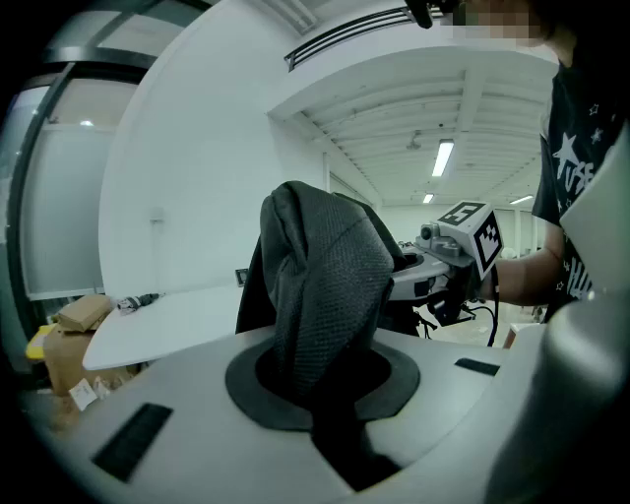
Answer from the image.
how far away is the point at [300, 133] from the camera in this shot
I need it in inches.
roughly 64.1 inches
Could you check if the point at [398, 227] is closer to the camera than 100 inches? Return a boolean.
false
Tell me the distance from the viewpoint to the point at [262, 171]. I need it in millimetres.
roughly 1258 millimetres
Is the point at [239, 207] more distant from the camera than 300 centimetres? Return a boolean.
false
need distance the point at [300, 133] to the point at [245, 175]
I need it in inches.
roughly 43.1 inches
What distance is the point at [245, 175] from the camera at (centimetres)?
roughly 112.0 centimetres
